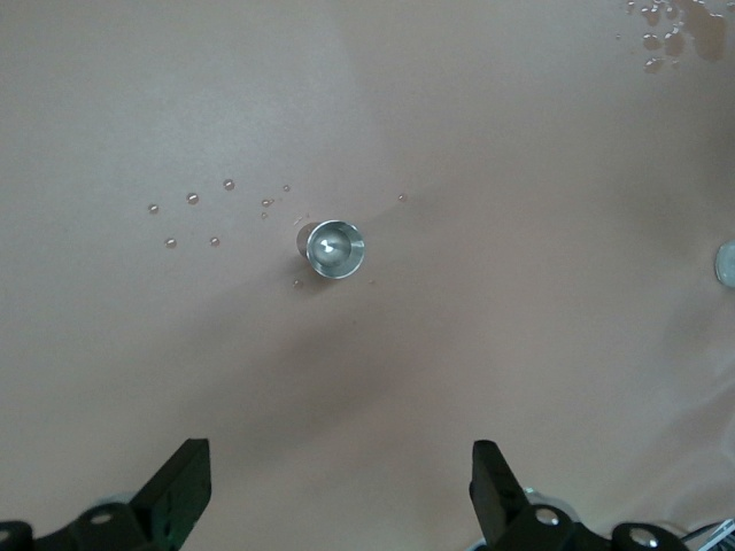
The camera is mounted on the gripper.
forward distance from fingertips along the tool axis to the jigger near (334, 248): 21cm
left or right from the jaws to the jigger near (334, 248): Left
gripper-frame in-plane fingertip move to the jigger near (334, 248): Left 2cm and up 7cm
